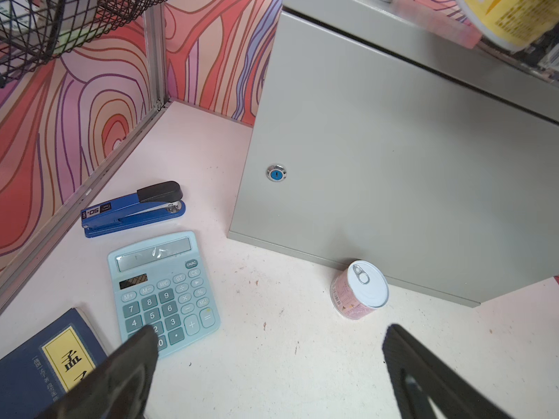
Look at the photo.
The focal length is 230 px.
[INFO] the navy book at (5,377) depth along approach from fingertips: 3.4 in
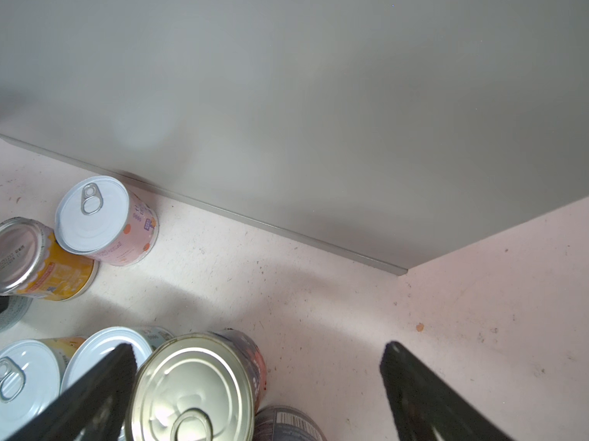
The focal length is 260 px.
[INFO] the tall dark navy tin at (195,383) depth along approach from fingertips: 1.2 in
